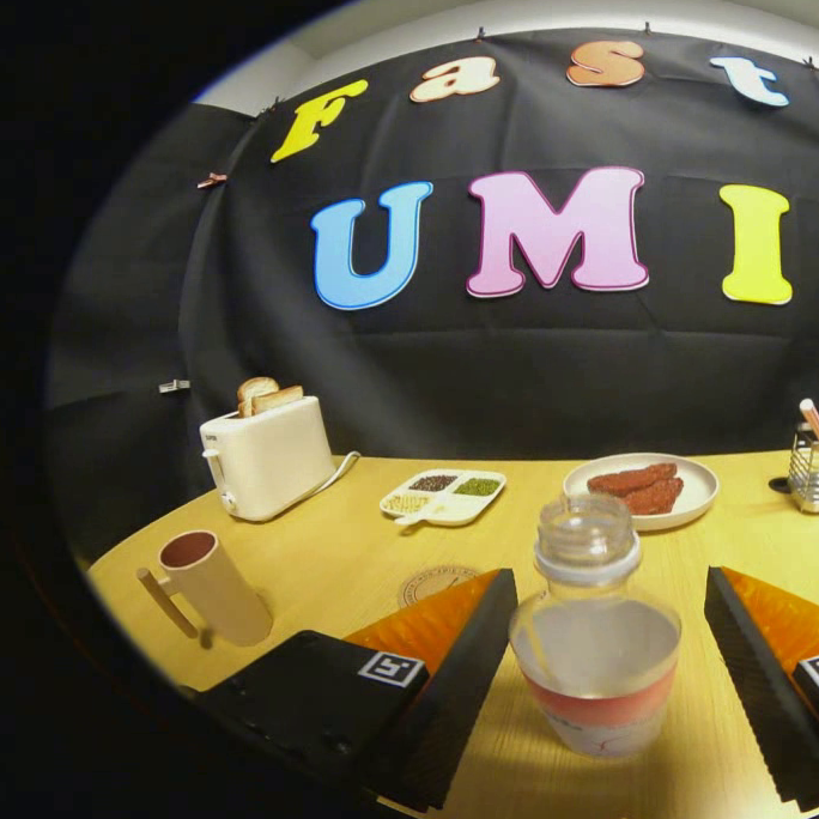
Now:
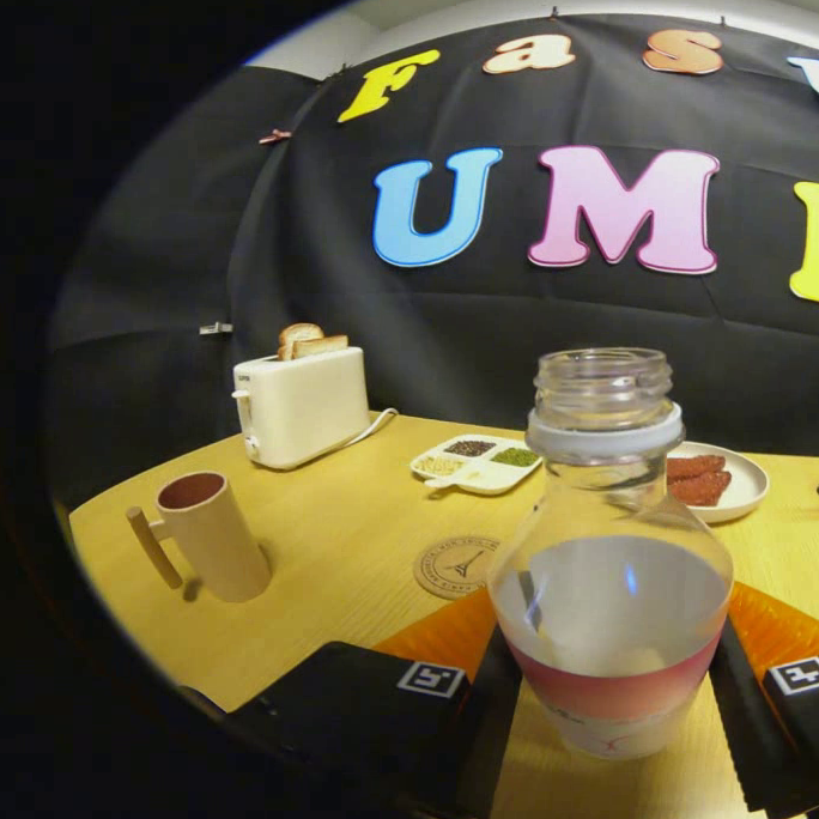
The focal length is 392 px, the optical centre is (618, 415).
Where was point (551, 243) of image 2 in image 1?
[487, 274]
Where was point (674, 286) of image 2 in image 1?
[611, 304]
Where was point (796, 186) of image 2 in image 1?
[722, 190]
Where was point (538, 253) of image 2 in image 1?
[475, 285]
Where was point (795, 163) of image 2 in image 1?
[719, 167]
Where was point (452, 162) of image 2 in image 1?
[384, 199]
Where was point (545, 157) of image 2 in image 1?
[474, 187]
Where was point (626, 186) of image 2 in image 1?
[555, 209]
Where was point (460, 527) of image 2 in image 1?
[434, 559]
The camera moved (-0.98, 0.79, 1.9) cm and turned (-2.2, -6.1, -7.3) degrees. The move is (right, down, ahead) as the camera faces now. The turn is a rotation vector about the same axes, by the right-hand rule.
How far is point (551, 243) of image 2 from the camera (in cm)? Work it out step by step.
In image 1: (487, 274)
Lens distortion: too large to triangulate
Estimated depth ≈ 66.1 cm
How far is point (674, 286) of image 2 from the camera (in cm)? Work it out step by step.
In image 1: (611, 304)
Lens distortion: too large to triangulate
Estimated depth ≈ 67.1 cm
